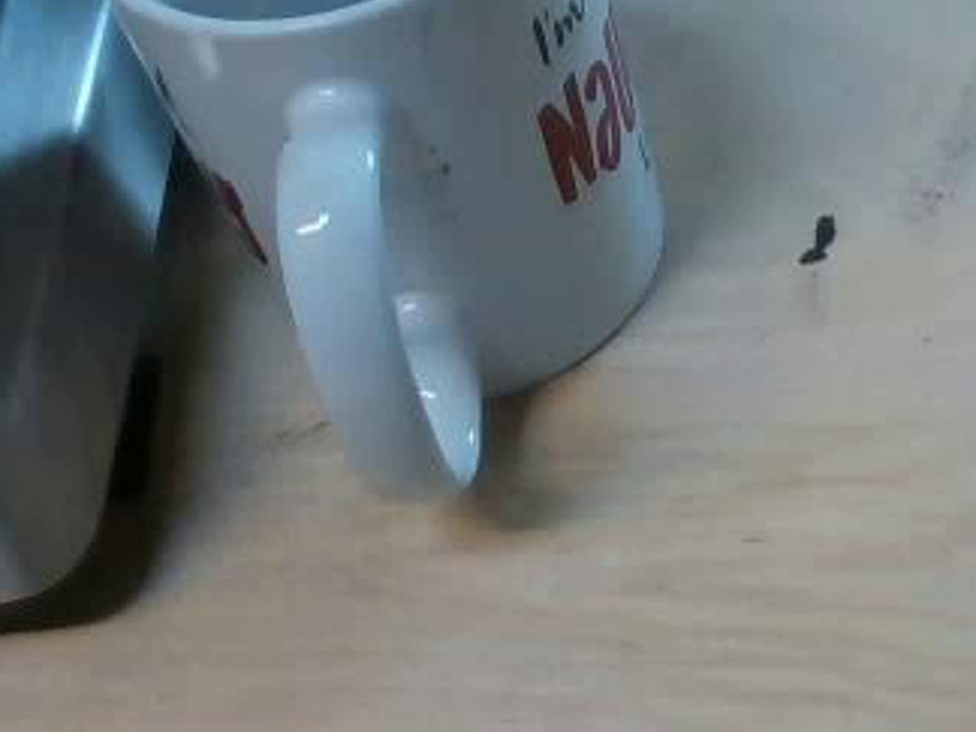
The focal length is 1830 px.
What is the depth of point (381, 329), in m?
0.284
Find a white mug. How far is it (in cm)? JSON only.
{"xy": [402, 64], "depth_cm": 28.5}
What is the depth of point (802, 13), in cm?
40.6
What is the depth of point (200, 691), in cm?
33.0
